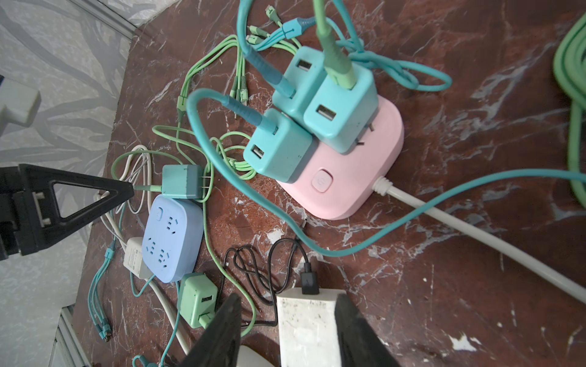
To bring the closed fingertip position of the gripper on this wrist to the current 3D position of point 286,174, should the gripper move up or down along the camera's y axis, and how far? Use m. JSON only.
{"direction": "up", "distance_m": 0.058}

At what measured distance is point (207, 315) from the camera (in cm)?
23.2

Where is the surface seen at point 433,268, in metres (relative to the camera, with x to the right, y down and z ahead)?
(0.103, 0.055, 0.144)

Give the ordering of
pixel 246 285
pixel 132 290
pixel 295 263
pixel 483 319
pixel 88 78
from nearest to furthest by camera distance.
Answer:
pixel 483 319, pixel 295 263, pixel 246 285, pixel 132 290, pixel 88 78

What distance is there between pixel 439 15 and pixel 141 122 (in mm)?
508

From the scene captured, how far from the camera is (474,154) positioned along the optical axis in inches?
5.51

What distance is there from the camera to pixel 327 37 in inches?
3.30

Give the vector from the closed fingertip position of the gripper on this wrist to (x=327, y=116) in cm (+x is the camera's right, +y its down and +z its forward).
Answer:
(2.6, -8.8, 2.6)

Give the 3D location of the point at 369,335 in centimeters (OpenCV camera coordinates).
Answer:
(2.7, 4.6, 6.6)

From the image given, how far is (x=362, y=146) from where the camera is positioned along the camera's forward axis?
0.151 meters

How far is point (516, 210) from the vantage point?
0.413 feet

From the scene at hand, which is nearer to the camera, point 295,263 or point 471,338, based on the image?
point 471,338

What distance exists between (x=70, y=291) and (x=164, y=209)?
1.806 ft

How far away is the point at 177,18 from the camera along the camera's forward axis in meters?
0.412

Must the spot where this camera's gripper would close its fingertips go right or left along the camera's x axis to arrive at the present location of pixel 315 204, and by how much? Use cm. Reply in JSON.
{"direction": "right", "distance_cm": 2.5}

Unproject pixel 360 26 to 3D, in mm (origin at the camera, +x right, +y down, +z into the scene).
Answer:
(72, -142, 197)

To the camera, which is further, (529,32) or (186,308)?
(186,308)

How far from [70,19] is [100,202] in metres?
0.595

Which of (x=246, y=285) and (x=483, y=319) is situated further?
(x=246, y=285)

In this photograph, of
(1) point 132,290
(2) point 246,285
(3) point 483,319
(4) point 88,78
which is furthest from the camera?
(4) point 88,78

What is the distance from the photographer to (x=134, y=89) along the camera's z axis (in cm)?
48.1

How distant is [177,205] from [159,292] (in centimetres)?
14.3

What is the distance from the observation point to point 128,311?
362 millimetres

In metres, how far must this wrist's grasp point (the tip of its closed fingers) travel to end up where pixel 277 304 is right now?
0.088

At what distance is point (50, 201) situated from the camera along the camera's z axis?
0.582ft

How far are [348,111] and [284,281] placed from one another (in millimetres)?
162

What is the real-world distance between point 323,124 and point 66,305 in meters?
0.825
